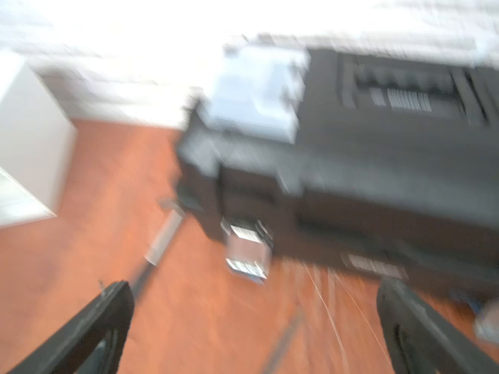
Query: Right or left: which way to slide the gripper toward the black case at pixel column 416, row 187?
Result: The answer is right.
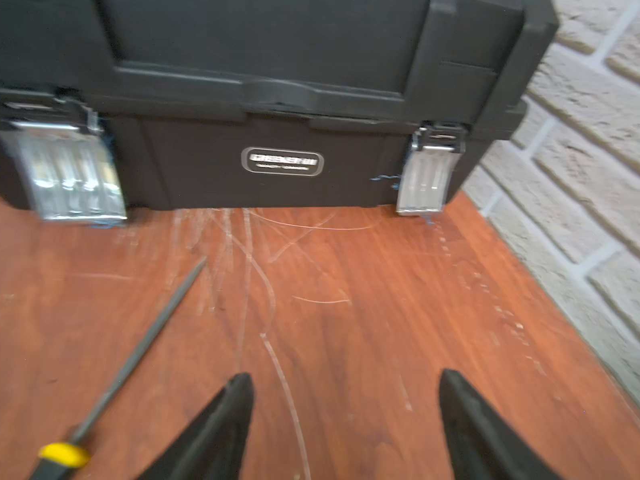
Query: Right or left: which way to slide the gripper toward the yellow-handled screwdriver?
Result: The answer is left.
